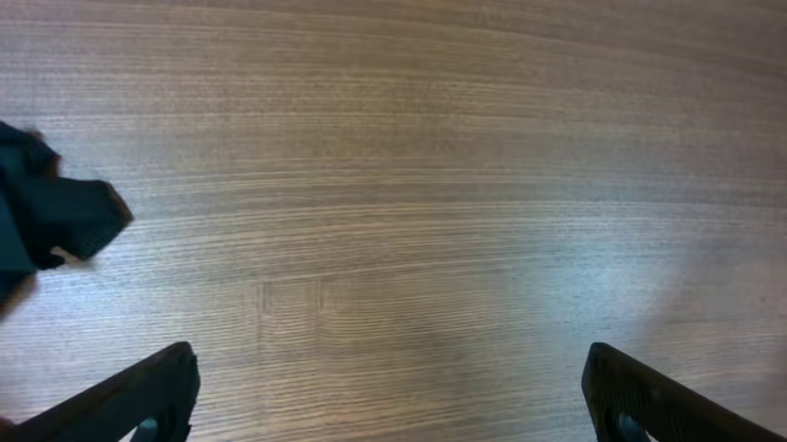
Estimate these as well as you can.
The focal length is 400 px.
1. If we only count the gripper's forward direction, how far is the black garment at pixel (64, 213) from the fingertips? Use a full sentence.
For the fingertips to be even with the black garment at pixel (64, 213), the arm must advance 12.7 centimetres.
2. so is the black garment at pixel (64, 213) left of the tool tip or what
Yes.
